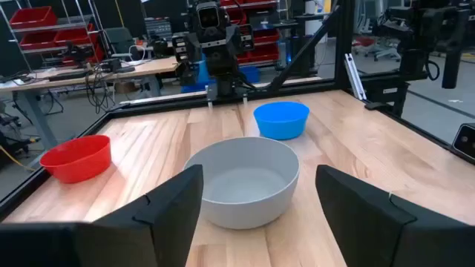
lateral correction for the red bowl located at column 78, row 166: 0.298 meters left
the red bowl located at column 78, row 166 along-axis offset from fingertips: 0.281 meters
tool tip to the grey bowl located at column 251, row 166: 0.287 meters
